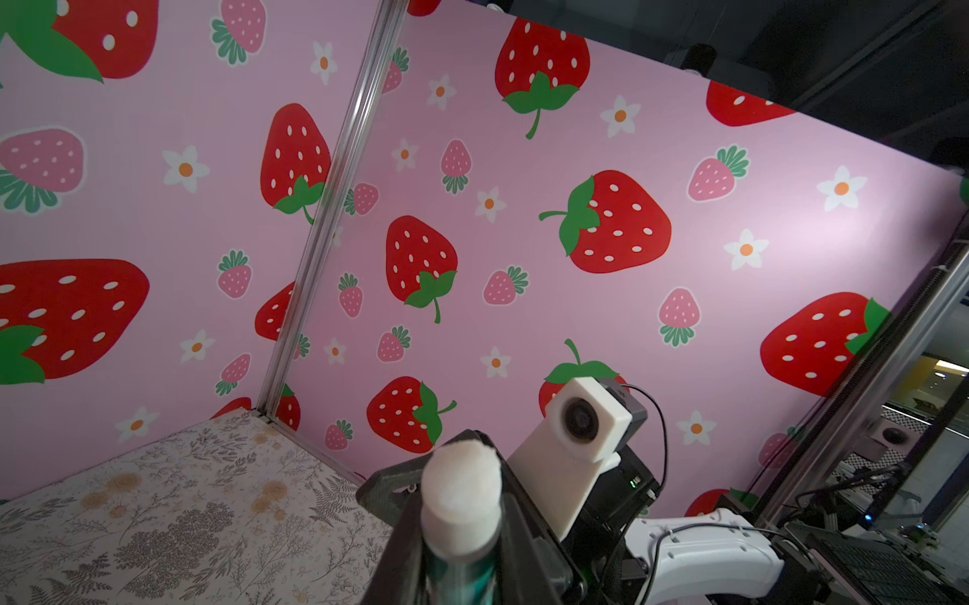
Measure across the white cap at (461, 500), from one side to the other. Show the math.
Real span ≈ 1.6 cm
Opposite edges: (423, 501), (499, 500)
Apparent span = sqrt((499 - 423)^2 + (501 - 500)^2) = 76 px
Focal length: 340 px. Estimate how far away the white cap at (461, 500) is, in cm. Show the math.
Distance = focal length * real span / apparent span = 340 * 1.6 / 76 = 7.2 cm
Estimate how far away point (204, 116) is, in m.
0.480
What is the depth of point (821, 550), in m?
0.510
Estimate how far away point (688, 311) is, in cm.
57.8
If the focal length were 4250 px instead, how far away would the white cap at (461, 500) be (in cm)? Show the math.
Distance = focal length * real span / apparent span = 4250 * 1.6 / 76 = 89.5 cm
